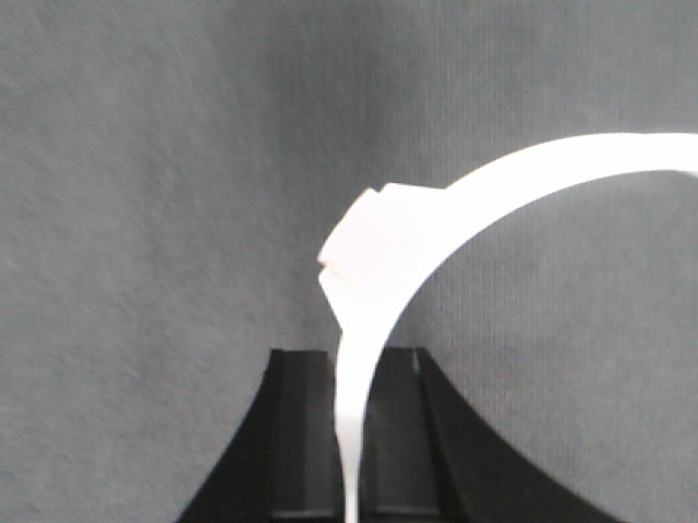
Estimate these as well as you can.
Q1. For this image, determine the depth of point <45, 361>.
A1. 0.261m.

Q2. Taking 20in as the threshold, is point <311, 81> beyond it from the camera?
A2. No.

